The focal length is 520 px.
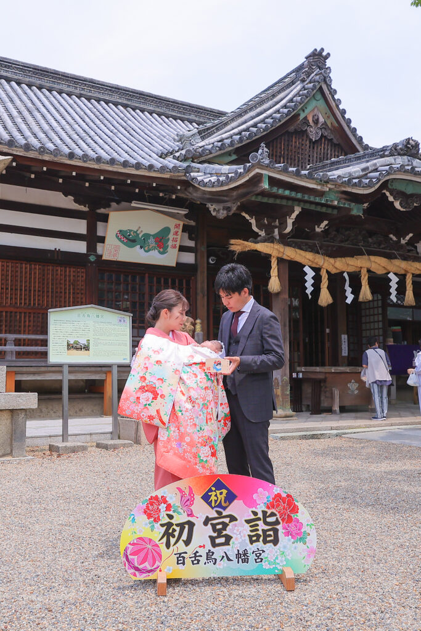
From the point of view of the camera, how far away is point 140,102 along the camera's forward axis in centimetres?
1447

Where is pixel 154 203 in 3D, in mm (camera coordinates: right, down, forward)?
(-1051, -2107, 9820)

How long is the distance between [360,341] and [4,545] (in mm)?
11473

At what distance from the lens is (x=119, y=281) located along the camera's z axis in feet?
32.2

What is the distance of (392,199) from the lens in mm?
10430

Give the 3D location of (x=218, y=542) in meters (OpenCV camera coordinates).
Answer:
(0.04, 1.24, 2.86)

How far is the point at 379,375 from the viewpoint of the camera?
10031mm

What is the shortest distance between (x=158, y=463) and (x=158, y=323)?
83 centimetres

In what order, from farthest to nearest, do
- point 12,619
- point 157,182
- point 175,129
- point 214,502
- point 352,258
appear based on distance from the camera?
point 175,129 > point 352,258 > point 157,182 > point 214,502 > point 12,619

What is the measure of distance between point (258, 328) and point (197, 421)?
2.26 feet

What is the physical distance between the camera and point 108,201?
959cm

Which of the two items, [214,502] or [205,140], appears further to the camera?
[205,140]

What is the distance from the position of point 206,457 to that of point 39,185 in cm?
730

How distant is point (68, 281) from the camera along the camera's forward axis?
9320 millimetres

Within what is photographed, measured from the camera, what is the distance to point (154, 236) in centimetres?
988

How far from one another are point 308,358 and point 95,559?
9954mm

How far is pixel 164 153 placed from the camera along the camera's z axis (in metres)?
10.2

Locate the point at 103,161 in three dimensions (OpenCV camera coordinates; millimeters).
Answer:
(-1653, -2370, 8078)

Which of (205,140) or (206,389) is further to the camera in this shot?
(205,140)

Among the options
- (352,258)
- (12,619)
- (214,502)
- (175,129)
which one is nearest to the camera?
(12,619)

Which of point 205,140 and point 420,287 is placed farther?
point 420,287

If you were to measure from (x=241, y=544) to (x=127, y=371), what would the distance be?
6973 millimetres

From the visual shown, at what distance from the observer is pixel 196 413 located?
3.02 meters
